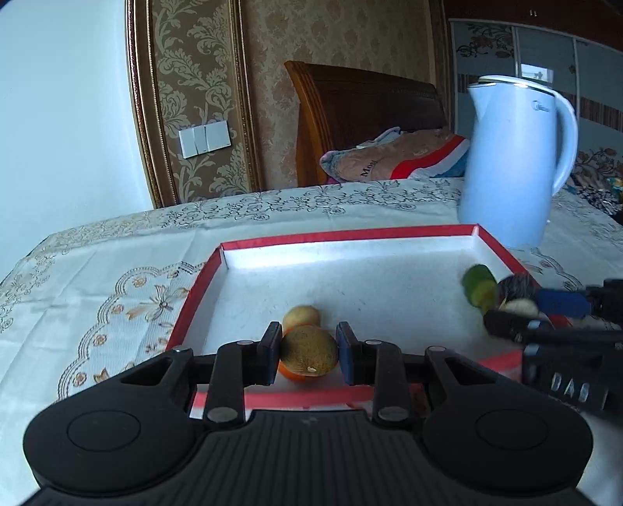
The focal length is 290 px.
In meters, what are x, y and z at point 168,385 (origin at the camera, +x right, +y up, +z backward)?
(-0.039, -0.035, -0.069)

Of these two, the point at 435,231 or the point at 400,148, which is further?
the point at 400,148

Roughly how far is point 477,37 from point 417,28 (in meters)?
1.38

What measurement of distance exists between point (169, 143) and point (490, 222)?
2.715 feet

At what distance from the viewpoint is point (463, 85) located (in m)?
2.71

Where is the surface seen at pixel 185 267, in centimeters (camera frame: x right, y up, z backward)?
(-15.8, -1.2, -35.2)

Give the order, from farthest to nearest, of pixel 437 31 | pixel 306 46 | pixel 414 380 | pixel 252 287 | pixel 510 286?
pixel 437 31, pixel 306 46, pixel 252 287, pixel 510 286, pixel 414 380

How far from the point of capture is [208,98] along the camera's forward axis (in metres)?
0.79

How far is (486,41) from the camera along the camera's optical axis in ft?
7.17

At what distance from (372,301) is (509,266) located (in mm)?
160

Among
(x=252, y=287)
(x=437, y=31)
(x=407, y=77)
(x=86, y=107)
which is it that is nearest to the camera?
(x=252, y=287)

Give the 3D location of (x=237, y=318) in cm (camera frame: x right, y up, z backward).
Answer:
(-6.6, -5.5, -26.5)

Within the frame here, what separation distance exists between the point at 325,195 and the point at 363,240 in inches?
8.97

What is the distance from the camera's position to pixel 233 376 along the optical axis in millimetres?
78

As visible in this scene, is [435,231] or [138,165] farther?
[138,165]

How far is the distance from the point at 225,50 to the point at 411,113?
4.582 feet

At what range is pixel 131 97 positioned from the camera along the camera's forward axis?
60.3 cm

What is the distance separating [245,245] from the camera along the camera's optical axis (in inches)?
12.69

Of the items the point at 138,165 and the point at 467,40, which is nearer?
the point at 138,165

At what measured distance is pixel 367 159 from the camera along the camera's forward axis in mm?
1038

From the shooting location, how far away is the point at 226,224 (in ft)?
1.48

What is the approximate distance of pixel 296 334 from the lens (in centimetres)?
13.6

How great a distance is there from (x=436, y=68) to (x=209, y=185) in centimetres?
248.1
